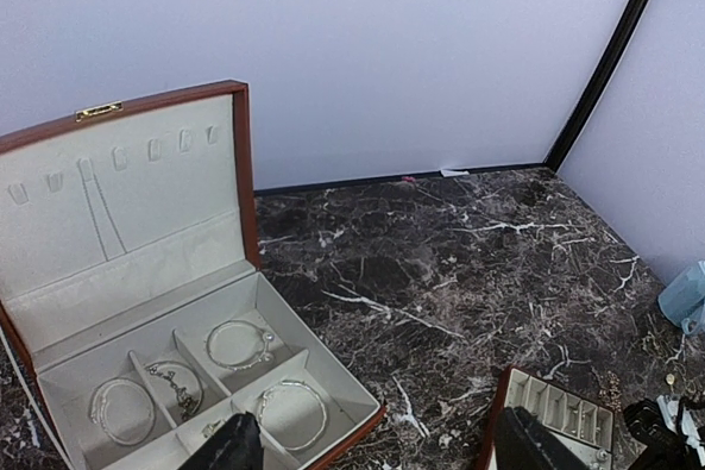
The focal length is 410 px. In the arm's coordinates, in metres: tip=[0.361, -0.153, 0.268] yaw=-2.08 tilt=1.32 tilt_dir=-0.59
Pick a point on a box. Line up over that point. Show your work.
Box: pixel (146, 323)
Where the gripper would land: below the picture
Offset right in the picture ≈ -0.140 m
Offset up in the picture ≈ 0.137 m
Picture right, in the arm's axes = (cos(yaw), sin(yaw)) = (cos(-2.08), sin(-2.08)) = (-0.487, -0.873)
Picture up, in the arm's axes = (-sin(yaw), cos(yaw)) = (0.873, -0.487)
Move = offset right · picture right + offset up · picture up = -0.140 · (-0.487, -0.873) + 0.137 · (0.873, -0.487) = (0.188, 0.056) m
New position = tip + move = (0.361, -0.153) + (0.188, 0.056) = (0.549, -0.097) m
Length of the move = √(0.188² + 0.056²) = 0.196 m
Lined up before moving (within 0.02 m)? 0.196 ≥ 0.02, so no
